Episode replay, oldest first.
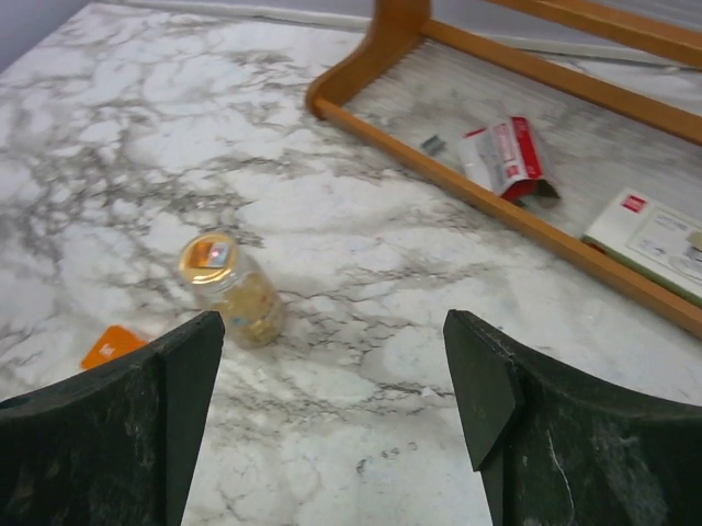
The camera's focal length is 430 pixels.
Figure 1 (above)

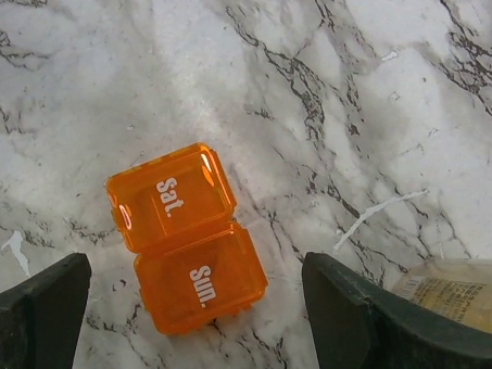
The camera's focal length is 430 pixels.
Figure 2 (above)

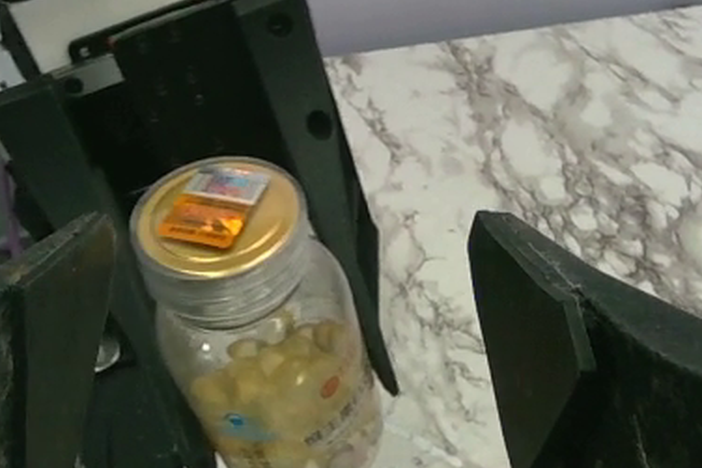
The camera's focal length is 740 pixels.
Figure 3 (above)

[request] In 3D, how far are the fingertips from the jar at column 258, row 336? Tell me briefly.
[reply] About 34 mm from the jar at column 258, row 336.
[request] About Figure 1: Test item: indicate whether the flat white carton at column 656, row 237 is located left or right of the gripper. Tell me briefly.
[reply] I'd say right.
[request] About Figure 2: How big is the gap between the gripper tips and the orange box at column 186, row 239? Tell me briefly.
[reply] 12 mm.
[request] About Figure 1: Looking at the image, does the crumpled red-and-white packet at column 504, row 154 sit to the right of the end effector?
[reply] yes
